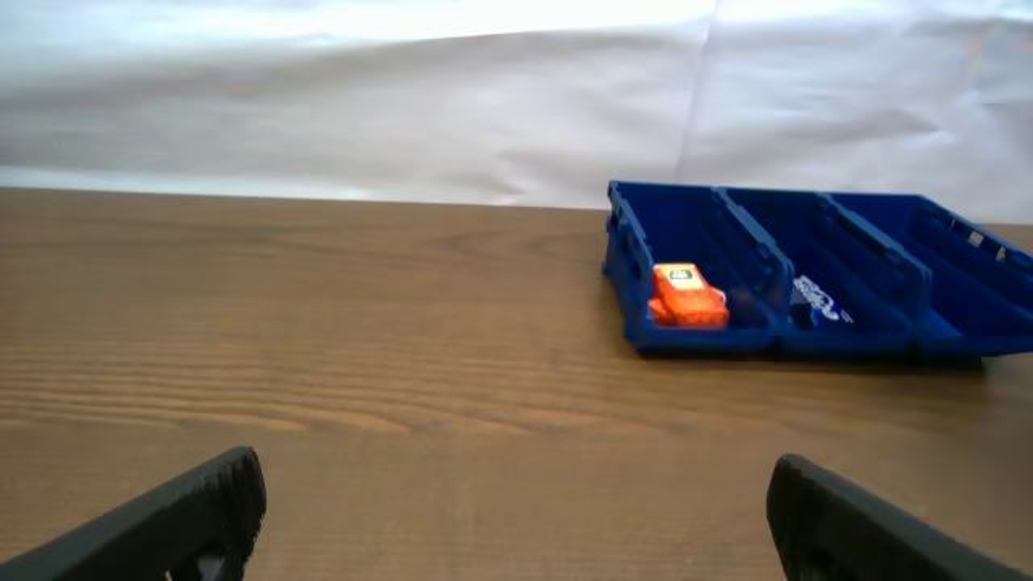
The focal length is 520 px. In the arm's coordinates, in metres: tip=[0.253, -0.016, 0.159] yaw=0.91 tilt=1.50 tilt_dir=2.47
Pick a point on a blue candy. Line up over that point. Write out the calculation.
Blue candy: at (815, 299)
Spot straight below the gripper: below the picture
Error right in the picture ~ 0.236 m
Error up in the picture ~ 0.303 m
Picture right, in the arm's axes = (cos(yaw), sin(yaw)) = (cos(0.91), sin(0.91)) = (0.614, 0.790)
Picture up, in the arm's axes = (-sin(yaw), cos(yaw)) = (-0.790, 0.614)
Move = error right * picture right + error up * picture up = 0.236 * (0.614, 0.790) + 0.303 * (-0.790, 0.614) = (-0.094, 0.372) m
New position = tip + move = (0.253, -0.016) + (-0.094, 0.372) = (0.159, 0.356) m
Length of the move = sqrt((-0.094)**2 + 0.372**2) = 0.384 m
Lined up already (within 0.02 m)? 0.384 >= 0.02, so no
